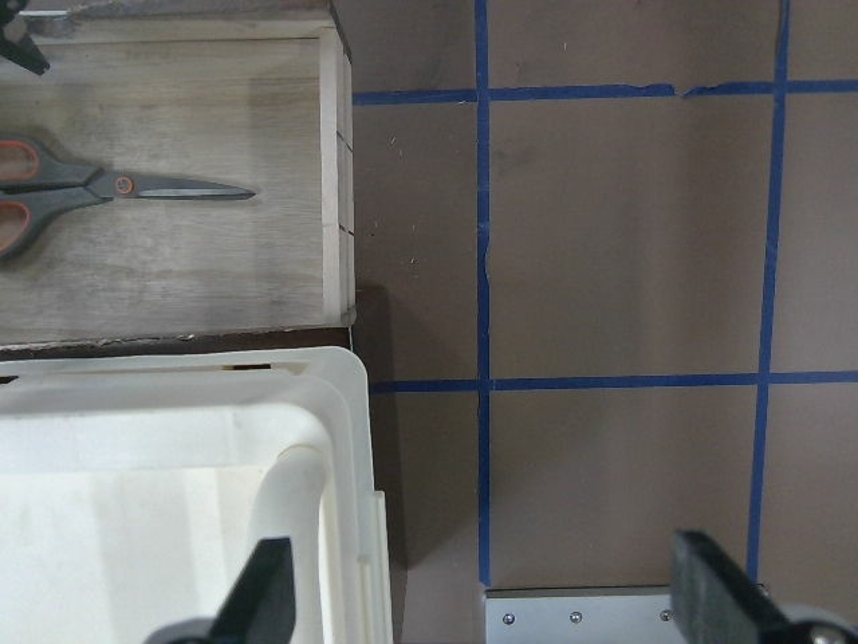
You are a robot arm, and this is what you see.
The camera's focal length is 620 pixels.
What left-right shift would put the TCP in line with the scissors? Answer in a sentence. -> My estimate is 257 mm to the left.
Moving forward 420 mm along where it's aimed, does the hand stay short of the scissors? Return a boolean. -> False
